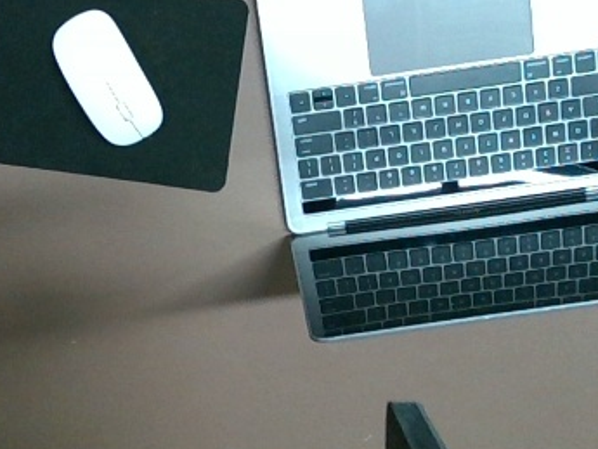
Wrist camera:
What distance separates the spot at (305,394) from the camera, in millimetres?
614 millimetres
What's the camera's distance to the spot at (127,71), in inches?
20.3 inches
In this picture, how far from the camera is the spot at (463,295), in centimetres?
41.7 centimetres
